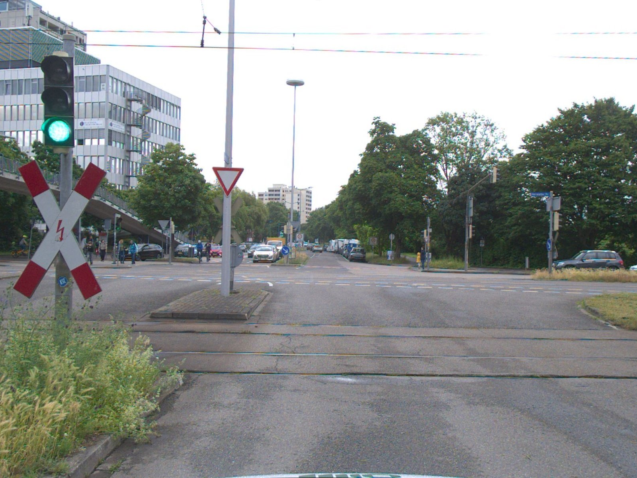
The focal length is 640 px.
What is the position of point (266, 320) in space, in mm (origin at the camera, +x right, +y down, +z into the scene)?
(-1073, 1592, 13200)

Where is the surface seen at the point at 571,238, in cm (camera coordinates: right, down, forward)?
(2419, -9, 6146)

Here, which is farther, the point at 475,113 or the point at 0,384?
the point at 475,113

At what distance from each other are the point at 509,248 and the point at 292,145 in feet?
75.4

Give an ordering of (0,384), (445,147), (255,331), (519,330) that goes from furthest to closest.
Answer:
(445,147)
(519,330)
(255,331)
(0,384)

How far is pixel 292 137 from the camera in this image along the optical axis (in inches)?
2064

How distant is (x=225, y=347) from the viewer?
966 cm

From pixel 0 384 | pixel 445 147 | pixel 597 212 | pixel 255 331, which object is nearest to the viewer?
pixel 0 384

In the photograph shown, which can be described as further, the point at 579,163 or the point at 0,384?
the point at 579,163

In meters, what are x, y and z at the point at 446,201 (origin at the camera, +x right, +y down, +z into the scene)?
(12.31, -3.46, 61.91)

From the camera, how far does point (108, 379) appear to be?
5.60m

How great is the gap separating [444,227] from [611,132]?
2144cm

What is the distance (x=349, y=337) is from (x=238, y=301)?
522cm

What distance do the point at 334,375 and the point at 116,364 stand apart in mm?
2911

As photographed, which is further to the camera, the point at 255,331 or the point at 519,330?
the point at 519,330

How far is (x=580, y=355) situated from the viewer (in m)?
9.79

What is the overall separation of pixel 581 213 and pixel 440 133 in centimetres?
1855

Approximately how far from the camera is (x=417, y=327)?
42.5ft

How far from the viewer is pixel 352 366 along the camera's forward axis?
842cm

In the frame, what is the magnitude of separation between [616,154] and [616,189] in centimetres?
263

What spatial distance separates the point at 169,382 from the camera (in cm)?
647

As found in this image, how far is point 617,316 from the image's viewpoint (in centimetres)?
1434

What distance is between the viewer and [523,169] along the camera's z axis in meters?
55.9
